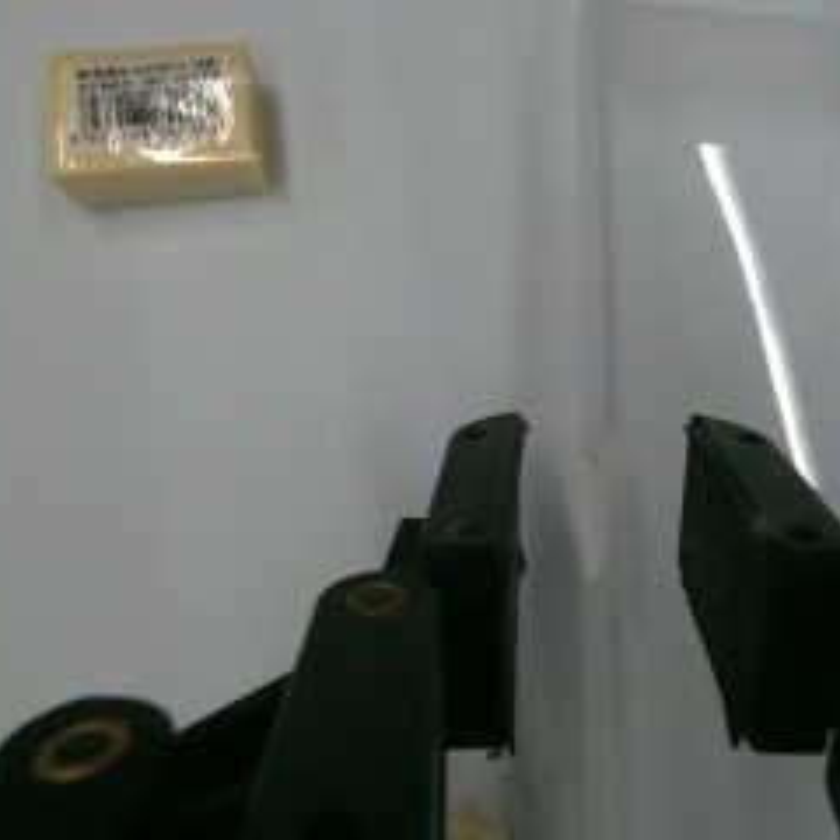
- How wide is the small cream block located at [155, 141] from the gripper's point of view (mm)? Roughly is fine. Just the number.
= 33
- Depth reading at the small cream block located at [155, 141] (mm)? Roughly is fine. Just the number.
= 123
